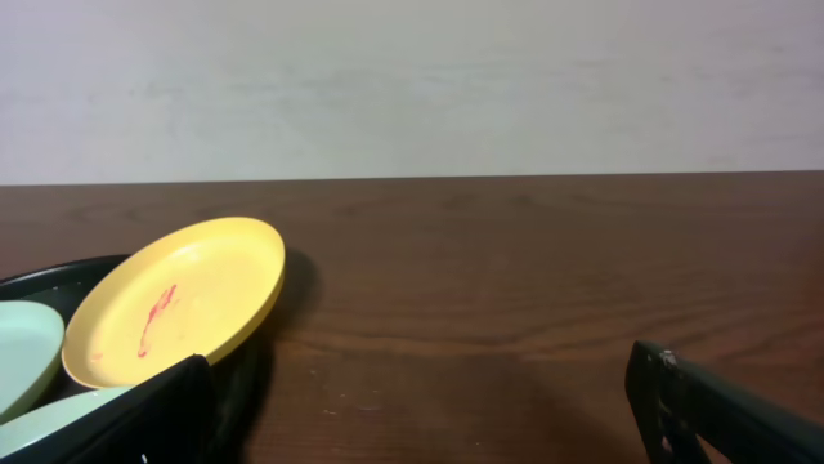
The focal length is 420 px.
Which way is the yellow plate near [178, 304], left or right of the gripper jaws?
left
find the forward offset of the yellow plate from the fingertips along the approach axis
0.226 m
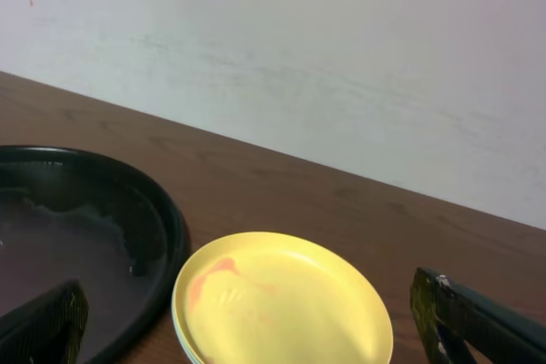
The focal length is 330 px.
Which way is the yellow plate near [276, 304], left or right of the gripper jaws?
right
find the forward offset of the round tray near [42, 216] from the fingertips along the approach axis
0.235 m
